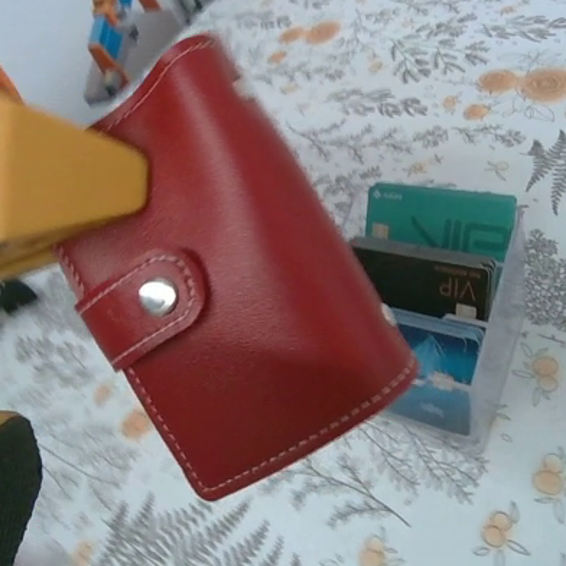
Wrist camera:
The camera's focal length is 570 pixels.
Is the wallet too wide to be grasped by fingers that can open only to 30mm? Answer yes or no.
Yes.
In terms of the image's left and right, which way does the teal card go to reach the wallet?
Left.
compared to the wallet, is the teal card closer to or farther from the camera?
Farther.
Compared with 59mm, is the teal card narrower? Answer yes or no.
Yes.
